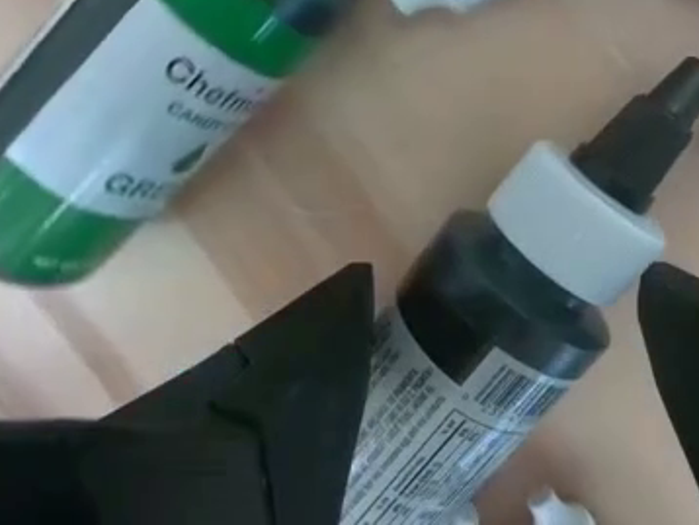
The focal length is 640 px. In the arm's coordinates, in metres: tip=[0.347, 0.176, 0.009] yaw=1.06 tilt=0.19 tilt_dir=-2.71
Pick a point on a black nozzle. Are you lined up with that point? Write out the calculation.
Black nozzle: at (625, 161)
Where the gripper would land: (507, 284)
Error right in the image ≈ 0.018 m
Error up in the image ≈ 0.023 m
Image right, in the arm's axes = (cos(yaw), sin(yaw)) = (cos(1.06), sin(1.06)) = (0.489, 0.872)
Image up, in the arm's axes = (-sin(yaw), cos(yaw)) = (-0.872, 0.489)
Move = error right × image right + error up × image up = 0.018 × (0.489, 0.872) + 0.023 × (-0.872, 0.489) = (-0.011, 0.027) m
Goal = tip + move = (0.347, 0.176) + (-0.011, 0.027) = (0.336, 0.203) m
Distance to move = √((-0.011)² + 0.027²) = 0.029 m
Lined up (within 0.02 m)? 0.029 ≥ 0.02, so no
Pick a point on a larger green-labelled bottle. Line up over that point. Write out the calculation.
Larger green-labelled bottle: at (200, 8)
Where the gripper would land: (507, 284)
Error right in the image ≈ -0.043 m
Error up in the image ≈ 0.046 m
Image right, in the arm's axes = (cos(yaw), sin(yaw)) = (cos(1.06), sin(1.06)) = (0.489, 0.872)
Image up, in the arm's axes = (-sin(yaw), cos(yaw)) = (-0.872, 0.489)
Move = error right × image right + error up × image up = -0.043 × (0.489, 0.872) + 0.046 × (-0.872, 0.489) = (-0.061, -0.015) m
Goal = tip + move = (0.347, 0.176) + (-0.061, -0.015) = (0.286, 0.161) m
Distance to move = √((-0.061)² + (-0.015)²) = 0.063 m
Already lined up (within 0.02 m)? 0.063 ≥ 0.02, so no
